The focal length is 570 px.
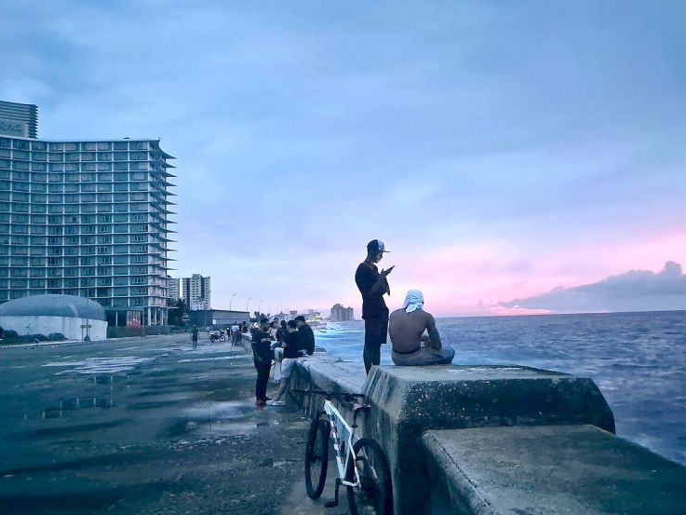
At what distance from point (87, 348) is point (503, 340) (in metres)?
42.8

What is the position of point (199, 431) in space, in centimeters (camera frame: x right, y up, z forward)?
(-198, -241, 794)

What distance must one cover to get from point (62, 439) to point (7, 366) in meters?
21.3

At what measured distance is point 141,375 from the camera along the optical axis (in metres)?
17.8

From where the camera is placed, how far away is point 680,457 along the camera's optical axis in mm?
11452

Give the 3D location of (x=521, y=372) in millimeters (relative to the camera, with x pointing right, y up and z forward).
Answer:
(1184, -767, 3798)

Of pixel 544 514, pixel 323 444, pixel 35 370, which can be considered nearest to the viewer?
pixel 544 514

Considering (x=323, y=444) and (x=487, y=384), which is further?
(x=323, y=444)

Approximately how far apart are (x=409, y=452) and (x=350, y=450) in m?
0.91

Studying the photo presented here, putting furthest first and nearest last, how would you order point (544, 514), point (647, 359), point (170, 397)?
point (647, 359) > point (170, 397) > point (544, 514)

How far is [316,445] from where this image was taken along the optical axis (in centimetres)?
504

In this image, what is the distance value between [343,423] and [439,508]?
4.90 ft

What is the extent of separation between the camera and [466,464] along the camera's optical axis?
2.68 meters

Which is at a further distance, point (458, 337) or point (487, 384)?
point (458, 337)

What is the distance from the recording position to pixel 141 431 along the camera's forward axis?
8.16 meters

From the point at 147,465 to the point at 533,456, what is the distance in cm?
473

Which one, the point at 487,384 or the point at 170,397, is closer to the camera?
the point at 487,384

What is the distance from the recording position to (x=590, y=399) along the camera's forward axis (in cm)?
337

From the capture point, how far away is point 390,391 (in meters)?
3.76

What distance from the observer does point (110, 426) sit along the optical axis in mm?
8737

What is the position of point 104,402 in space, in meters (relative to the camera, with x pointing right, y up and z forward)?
(-4.76, -2.91, 11.48)

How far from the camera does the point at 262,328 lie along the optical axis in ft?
36.6

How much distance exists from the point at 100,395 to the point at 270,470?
27.9 feet
